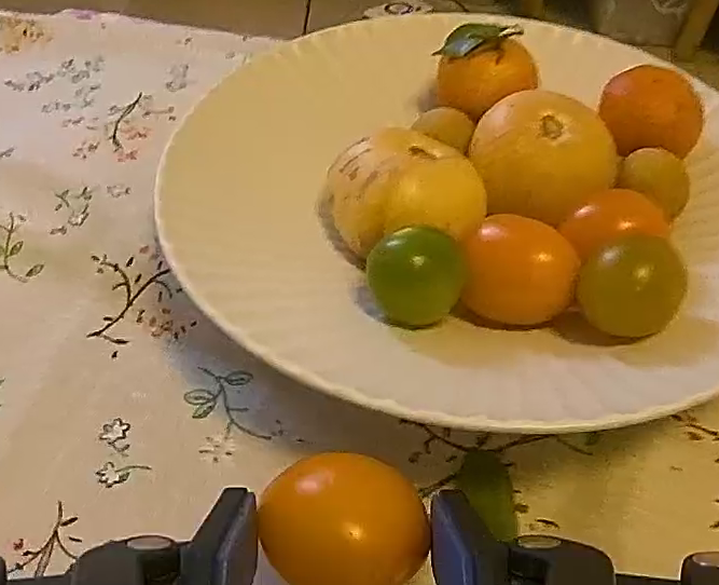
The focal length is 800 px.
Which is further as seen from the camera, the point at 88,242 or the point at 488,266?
the point at 88,242

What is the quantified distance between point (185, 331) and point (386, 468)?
118 millimetres

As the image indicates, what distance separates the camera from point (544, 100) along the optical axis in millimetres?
258

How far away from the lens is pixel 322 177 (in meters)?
0.277

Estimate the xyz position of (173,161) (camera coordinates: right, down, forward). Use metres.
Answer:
(-0.059, -0.042, 0.248)

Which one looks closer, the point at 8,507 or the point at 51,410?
the point at 8,507

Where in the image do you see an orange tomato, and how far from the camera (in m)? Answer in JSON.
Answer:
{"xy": [345, 530], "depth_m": 0.143}

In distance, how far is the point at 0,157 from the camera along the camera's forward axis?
318 millimetres

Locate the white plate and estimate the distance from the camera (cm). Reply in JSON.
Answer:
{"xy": [243, 282], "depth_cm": 21.9}

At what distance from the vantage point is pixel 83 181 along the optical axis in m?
0.295

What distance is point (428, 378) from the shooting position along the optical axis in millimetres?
194

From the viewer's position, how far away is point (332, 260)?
0.821ft

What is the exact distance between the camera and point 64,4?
4.093 feet

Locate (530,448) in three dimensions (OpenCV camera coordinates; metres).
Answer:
(0.047, 0.042, 0.213)

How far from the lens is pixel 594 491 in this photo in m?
0.201

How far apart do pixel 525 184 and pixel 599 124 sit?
0.117 ft

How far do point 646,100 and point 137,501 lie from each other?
0.673 feet

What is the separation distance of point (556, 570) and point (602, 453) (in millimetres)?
123

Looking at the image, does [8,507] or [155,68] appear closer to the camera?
[8,507]
